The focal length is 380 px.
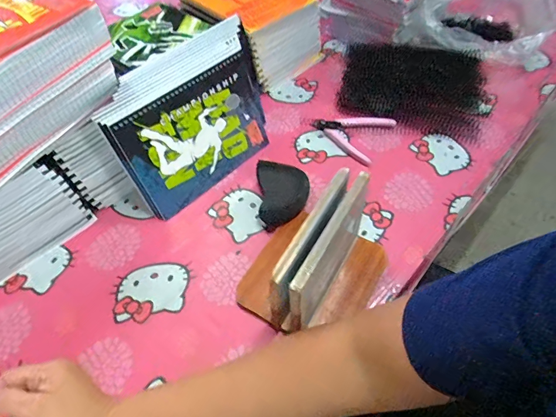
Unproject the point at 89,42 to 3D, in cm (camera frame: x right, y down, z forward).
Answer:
(-20.7, -18.3, 41.4)

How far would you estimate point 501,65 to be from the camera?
655 millimetres

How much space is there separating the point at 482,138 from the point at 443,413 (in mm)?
397

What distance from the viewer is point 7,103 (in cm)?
36.3

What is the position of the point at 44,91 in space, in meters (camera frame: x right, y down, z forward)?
(-0.244, -0.123, 0.393)

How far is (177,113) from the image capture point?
1.503 ft

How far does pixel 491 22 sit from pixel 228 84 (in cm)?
57.5

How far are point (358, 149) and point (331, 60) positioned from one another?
0.249 m

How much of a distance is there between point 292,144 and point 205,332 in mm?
306

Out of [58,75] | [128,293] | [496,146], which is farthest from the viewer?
[496,146]

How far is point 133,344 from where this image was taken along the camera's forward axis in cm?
40.5

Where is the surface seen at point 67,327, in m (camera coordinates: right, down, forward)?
(-0.234, 0.133, 0.420)

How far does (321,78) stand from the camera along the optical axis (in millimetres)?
676

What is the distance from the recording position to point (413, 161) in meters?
0.549

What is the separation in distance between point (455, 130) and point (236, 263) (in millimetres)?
387

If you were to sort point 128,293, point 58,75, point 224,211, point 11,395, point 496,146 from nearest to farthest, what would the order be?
point 11,395 < point 58,75 < point 128,293 < point 224,211 < point 496,146

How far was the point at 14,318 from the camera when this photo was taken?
16.89 inches

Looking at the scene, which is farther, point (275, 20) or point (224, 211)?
point (275, 20)

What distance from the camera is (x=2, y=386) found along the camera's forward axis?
0.316 meters

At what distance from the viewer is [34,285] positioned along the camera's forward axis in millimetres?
453

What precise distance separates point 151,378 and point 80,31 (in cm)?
37.0

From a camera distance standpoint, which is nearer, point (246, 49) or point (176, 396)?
point (176, 396)

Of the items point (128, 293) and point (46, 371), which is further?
point (128, 293)
